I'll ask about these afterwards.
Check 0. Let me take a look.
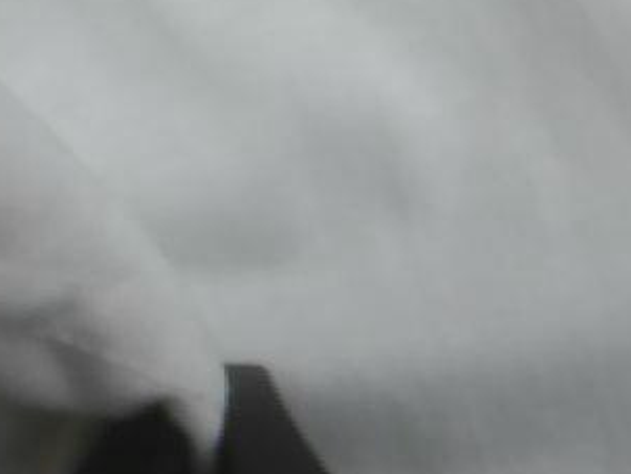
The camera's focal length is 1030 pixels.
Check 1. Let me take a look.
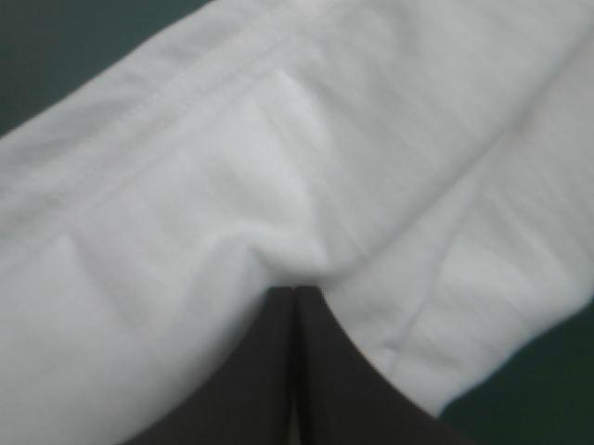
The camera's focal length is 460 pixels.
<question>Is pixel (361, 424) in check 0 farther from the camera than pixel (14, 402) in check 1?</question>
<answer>Yes</answer>
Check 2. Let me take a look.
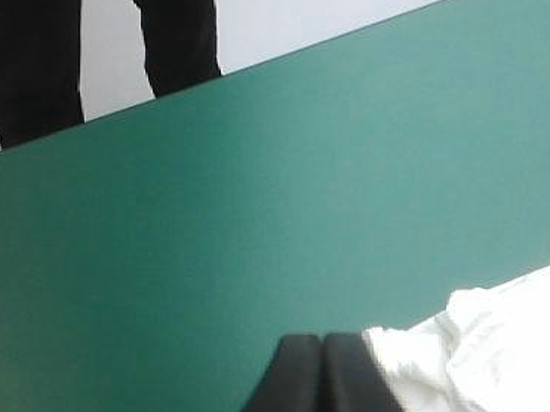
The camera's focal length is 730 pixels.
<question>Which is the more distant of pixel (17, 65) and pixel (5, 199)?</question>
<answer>pixel (17, 65)</answer>
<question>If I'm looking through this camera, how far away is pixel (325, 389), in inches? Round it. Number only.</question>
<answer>4</answer>
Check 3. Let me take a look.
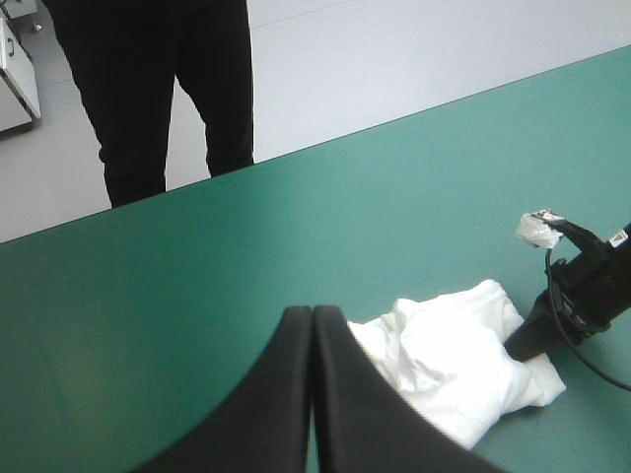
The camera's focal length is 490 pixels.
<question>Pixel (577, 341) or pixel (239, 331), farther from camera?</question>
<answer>pixel (239, 331)</answer>
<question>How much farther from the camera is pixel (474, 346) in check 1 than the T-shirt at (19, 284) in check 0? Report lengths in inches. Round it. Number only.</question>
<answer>1</answer>
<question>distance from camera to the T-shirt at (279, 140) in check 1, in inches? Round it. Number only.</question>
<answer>5</answer>
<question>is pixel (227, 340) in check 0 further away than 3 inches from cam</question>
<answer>Yes</answer>
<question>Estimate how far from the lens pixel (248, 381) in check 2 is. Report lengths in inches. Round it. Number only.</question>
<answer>21</answer>
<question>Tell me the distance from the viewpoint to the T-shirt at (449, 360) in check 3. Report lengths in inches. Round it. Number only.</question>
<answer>19</answer>
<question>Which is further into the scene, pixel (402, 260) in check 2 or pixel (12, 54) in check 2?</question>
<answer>pixel (12, 54) in check 2</answer>
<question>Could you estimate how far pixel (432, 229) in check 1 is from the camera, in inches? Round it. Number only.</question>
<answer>5</answer>
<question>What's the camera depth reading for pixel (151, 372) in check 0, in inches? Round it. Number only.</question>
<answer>4</answer>
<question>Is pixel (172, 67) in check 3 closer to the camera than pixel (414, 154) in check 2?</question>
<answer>No</answer>
